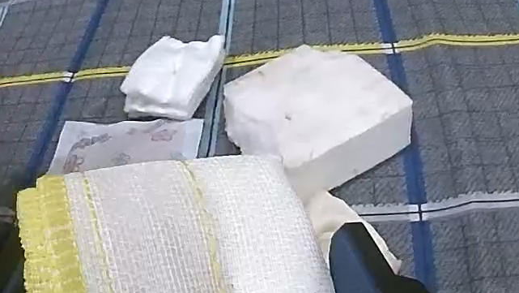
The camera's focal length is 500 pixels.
> How far off is the white cloth located at column 168, row 81 from whoever took this picture (cm)? Answer in JSON.
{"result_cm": 27.3}
> How far off is the white foam block located at column 321, row 110 from whoever took this picture (cm)? Answer in JSON.
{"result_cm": 21.7}
> How far would I have to move to get from the white foam block located at column 321, row 110 to the white cloth located at column 168, row 81 in a straight line (cm)? Answer in JSON.
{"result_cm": 9.1}
> How wide is the white cloth located at column 168, row 81, for grasping purposes (cm)? Answer in JSON.
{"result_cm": 5.0}
